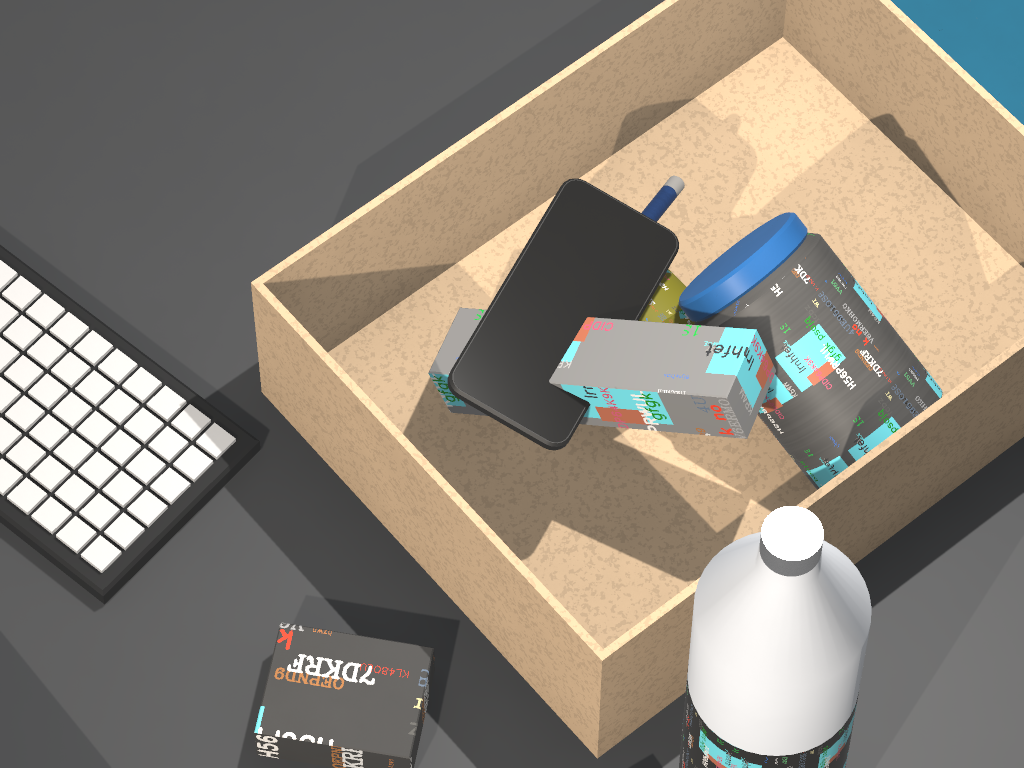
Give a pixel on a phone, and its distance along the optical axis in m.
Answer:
(552, 305), 2.256 m

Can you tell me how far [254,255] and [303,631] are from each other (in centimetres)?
26.6

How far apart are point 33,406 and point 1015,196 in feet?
1.887

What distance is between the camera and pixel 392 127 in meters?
2.438

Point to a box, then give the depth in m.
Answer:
[344,699], 2.214 m

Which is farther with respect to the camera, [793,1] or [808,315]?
[793,1]

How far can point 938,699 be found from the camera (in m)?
2.248

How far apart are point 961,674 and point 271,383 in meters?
0.423

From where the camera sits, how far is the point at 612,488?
231.1 centimetres

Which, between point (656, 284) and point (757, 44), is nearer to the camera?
point (656, 284)

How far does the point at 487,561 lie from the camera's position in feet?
7.171

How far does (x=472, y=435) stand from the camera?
2.328m

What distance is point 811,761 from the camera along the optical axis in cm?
207.6

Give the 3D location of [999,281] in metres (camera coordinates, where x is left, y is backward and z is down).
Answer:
(-0.285, -2.381, -0.060)

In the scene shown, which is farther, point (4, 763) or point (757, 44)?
point (757, 44)

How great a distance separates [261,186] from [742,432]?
375 millimetres

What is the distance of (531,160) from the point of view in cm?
235.7

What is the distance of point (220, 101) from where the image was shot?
244.7 cm

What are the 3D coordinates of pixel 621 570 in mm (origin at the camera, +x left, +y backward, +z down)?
(-61, -2284, 105)
